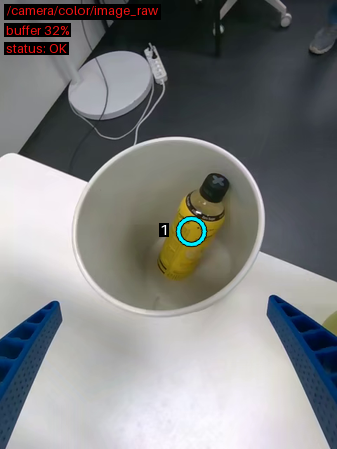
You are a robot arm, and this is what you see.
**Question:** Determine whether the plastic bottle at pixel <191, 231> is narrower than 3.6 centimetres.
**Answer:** no

